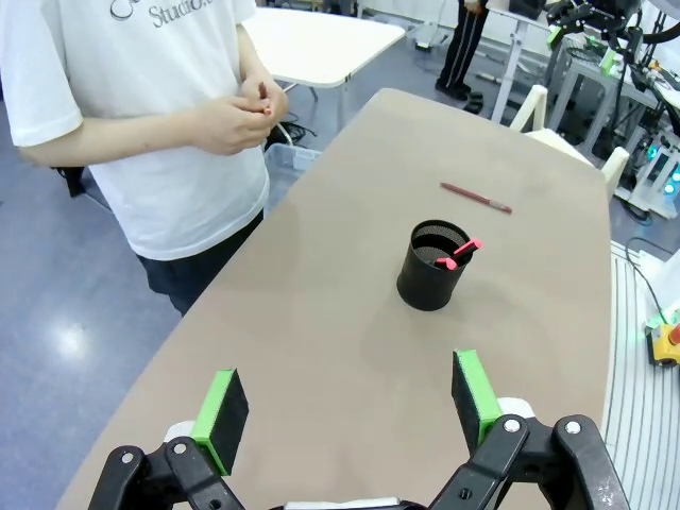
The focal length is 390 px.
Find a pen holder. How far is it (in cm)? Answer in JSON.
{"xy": [435, 269], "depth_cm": 46.1}
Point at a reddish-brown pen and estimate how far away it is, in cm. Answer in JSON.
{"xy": [477, 198], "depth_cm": 67.5}
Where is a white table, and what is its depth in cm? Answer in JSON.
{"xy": [320, 44], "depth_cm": 108.9}
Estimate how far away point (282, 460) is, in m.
0.402
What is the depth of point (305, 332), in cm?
50.5
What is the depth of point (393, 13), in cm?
358.1
